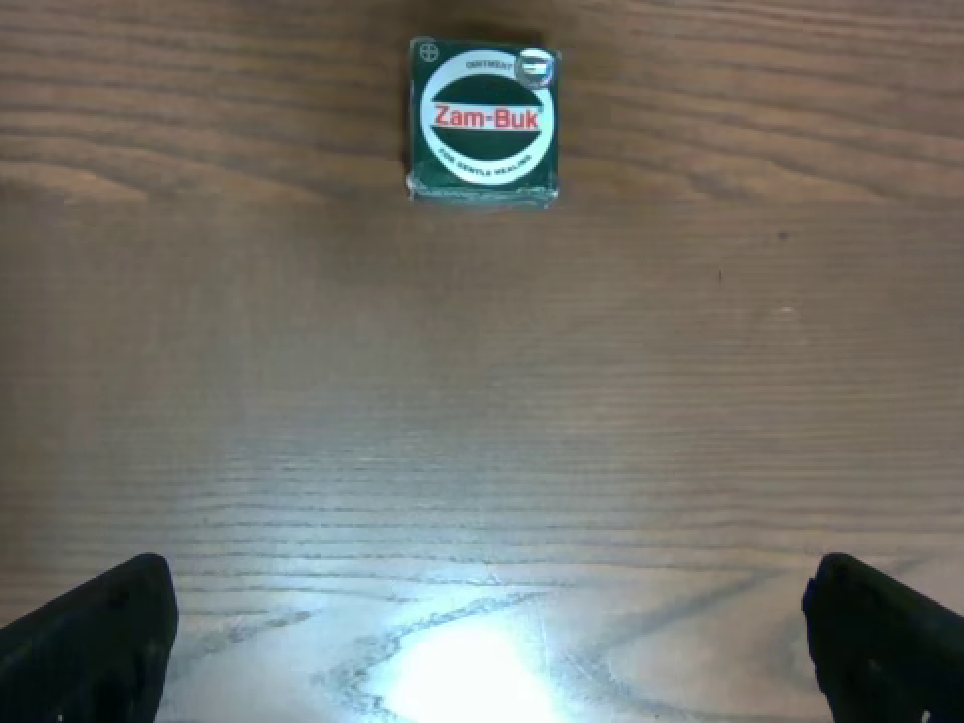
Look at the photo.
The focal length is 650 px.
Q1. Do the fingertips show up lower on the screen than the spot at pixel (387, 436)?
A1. Yep.

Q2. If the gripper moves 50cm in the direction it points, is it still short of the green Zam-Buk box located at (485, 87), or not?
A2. Nope.

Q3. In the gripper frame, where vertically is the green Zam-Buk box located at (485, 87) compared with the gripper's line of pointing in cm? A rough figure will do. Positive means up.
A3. +6

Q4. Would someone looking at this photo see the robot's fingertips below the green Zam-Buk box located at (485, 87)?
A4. Yep.

